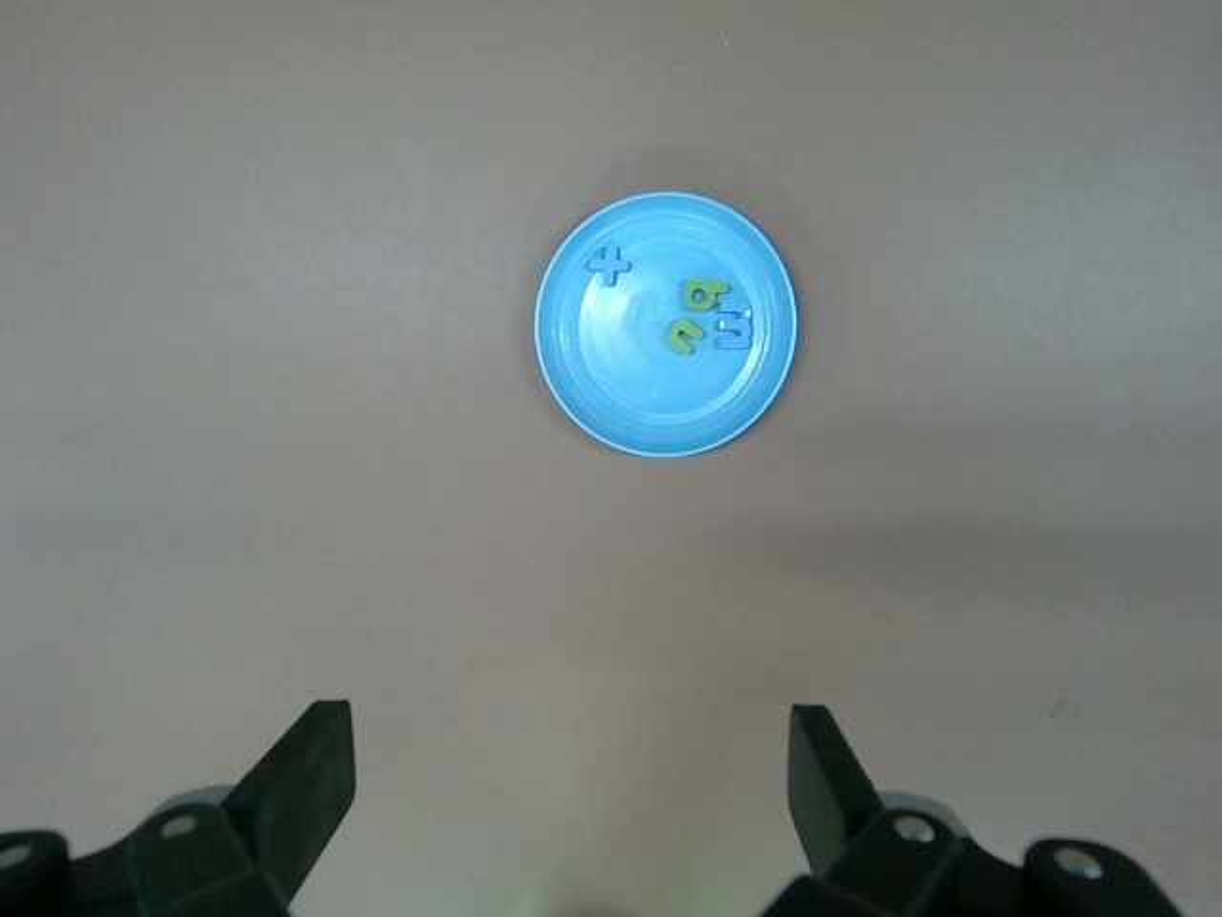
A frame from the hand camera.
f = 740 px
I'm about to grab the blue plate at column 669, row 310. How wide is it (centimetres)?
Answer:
roughly 19.9 centimetres
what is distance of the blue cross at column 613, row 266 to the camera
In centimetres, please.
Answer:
Depth: 57.4 centimetres.
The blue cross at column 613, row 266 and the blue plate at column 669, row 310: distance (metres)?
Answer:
Estimated: 0.055 metres.
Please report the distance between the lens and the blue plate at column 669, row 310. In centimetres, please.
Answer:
The blue plate at column 669, row 310 sits about 58.0 centimetres away.
